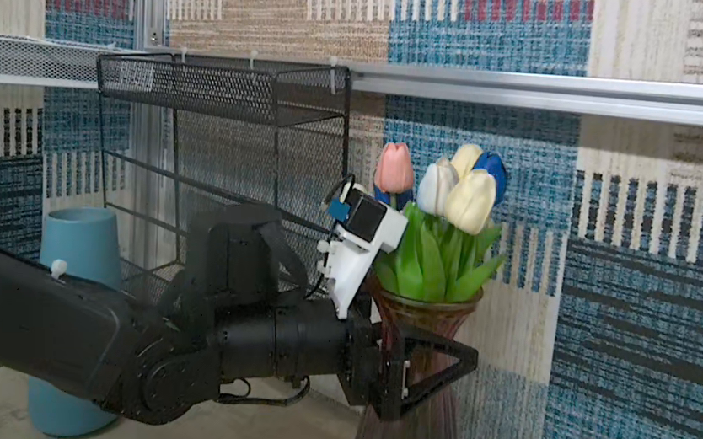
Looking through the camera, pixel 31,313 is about 0.34m away.
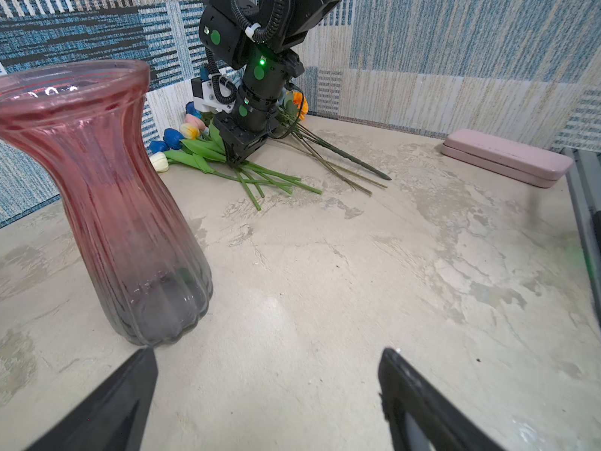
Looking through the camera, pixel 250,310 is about 0.27m away.
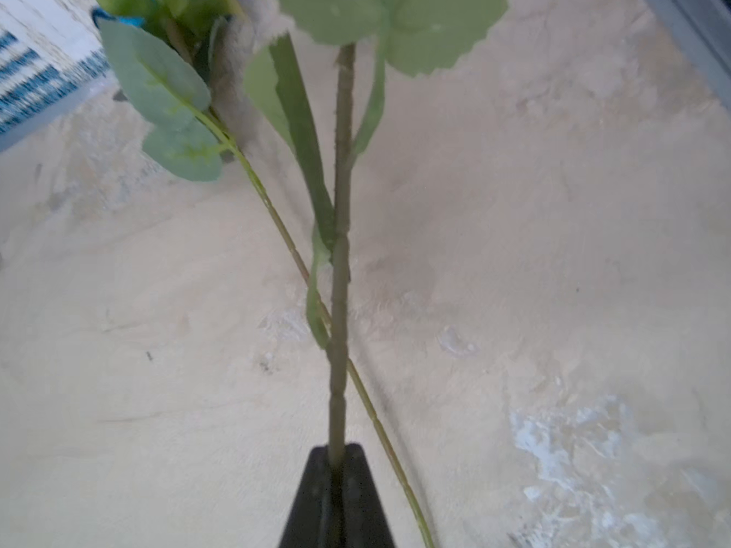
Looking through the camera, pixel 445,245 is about 0.17m away.
